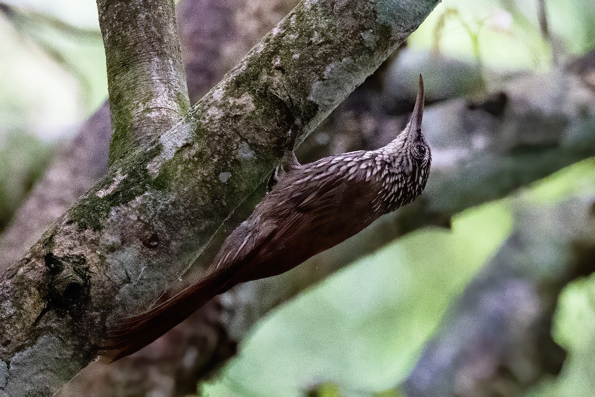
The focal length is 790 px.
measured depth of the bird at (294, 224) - 421 mm.
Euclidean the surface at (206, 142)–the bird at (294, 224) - 80 mm.
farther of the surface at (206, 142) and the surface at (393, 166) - The surface at (393, 166).
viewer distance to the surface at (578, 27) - 542 mm.
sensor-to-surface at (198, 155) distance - 364 mm.
